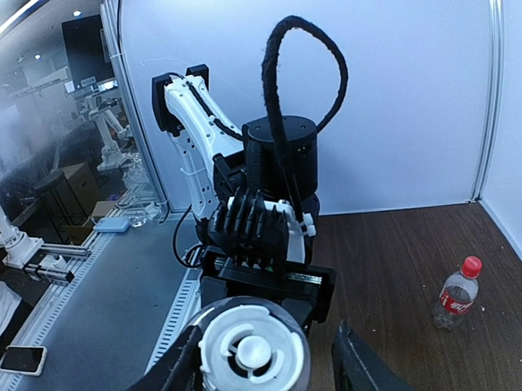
If this photo were mirrored left to right, would the bottle at pixel (459, 291) end up on the left half?
yes
To centre the bottle at pixel (459, 291) in the photo, should the bottle at pixel (459, 291) be slid right or left, as seen from the camera?
left
